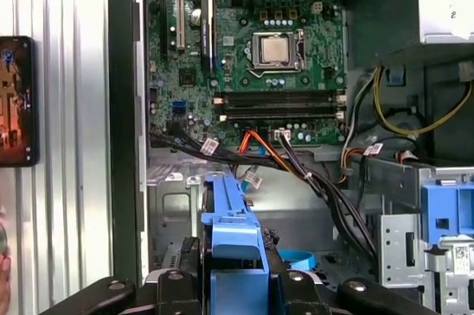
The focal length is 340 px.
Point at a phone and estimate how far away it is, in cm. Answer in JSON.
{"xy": [3, 71], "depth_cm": 42.8}
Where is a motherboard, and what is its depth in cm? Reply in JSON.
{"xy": [246, 49], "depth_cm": 42.2}
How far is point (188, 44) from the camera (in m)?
0.425
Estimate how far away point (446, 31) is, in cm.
28.5
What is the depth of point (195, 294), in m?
0.101
